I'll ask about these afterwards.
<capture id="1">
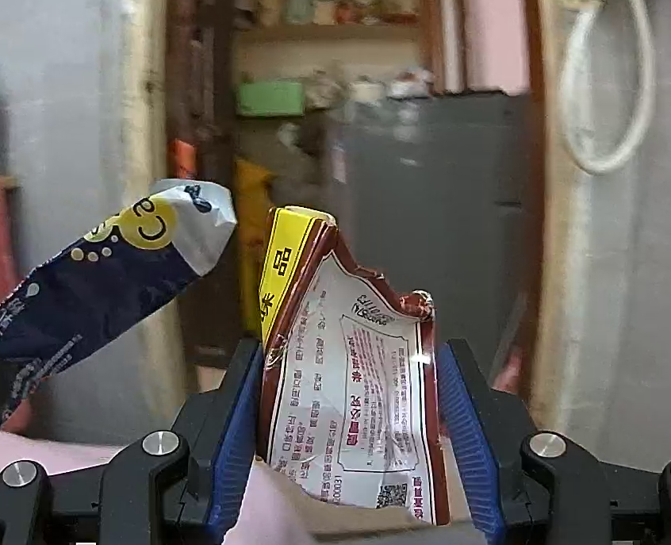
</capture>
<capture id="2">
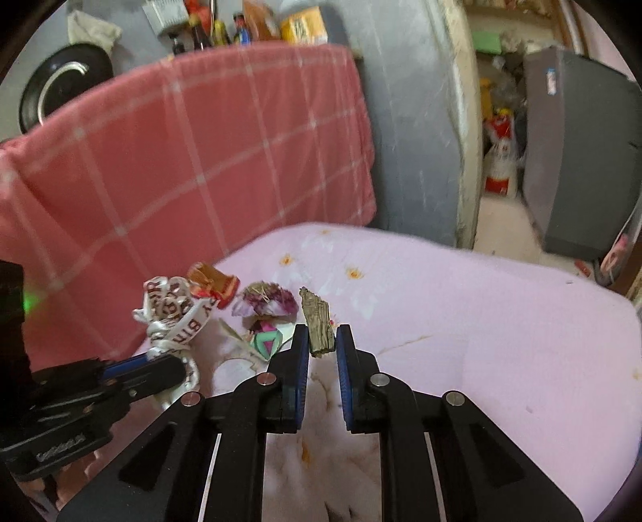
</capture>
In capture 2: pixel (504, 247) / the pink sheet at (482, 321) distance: 98cm
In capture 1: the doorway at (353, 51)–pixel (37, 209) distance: 157cm
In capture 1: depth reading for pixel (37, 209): 71cm
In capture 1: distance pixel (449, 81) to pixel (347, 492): 193cm
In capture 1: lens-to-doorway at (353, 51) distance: 191cm
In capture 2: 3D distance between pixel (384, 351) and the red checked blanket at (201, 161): 25cm
